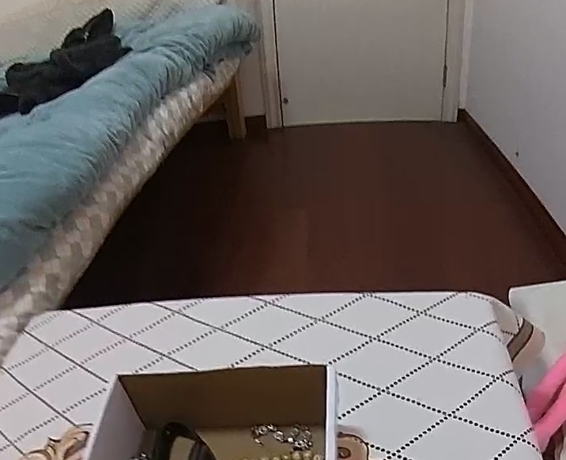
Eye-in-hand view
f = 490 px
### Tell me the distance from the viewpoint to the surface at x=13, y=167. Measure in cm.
Around 67.0 centimeters.

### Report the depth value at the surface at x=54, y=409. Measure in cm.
Around 43.2 centimeters.

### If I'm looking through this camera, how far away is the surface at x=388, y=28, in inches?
Around 82.7 inches.

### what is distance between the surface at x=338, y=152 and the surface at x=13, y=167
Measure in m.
Around 1.533 meters.

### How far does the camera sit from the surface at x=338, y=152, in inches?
Around 80.6 inches.

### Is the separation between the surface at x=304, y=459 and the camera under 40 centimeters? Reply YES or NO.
YES.

